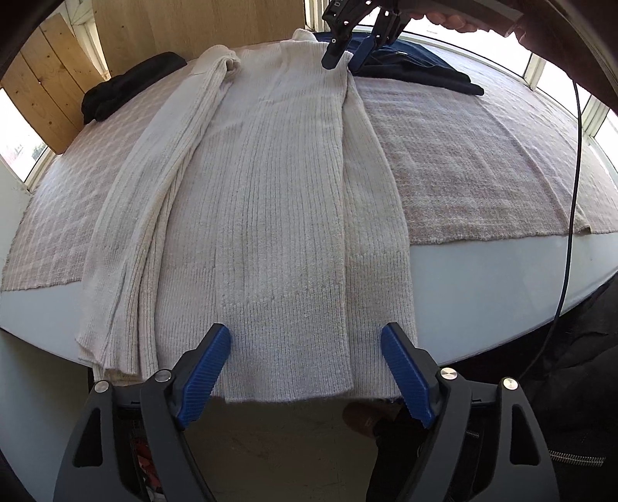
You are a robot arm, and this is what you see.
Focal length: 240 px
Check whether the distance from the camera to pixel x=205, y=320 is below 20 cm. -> yes
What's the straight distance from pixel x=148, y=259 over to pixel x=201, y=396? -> 9.6 cm
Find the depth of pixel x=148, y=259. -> 12.5 cm
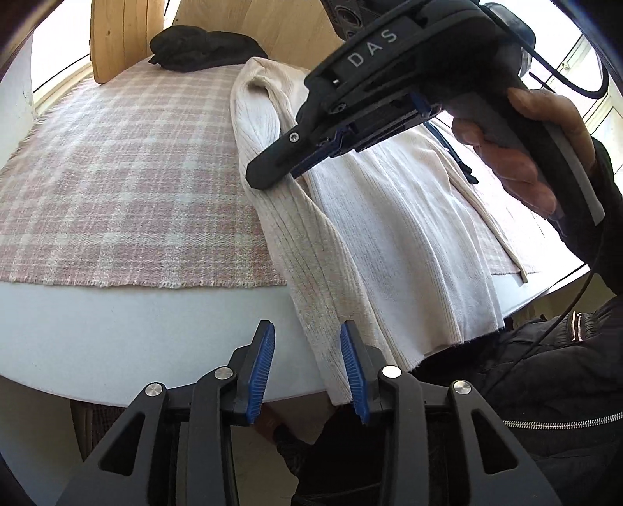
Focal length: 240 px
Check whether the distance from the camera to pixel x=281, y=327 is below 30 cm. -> yes
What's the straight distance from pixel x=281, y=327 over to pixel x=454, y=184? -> 48.5 cm
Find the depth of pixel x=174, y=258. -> 13.7 cm
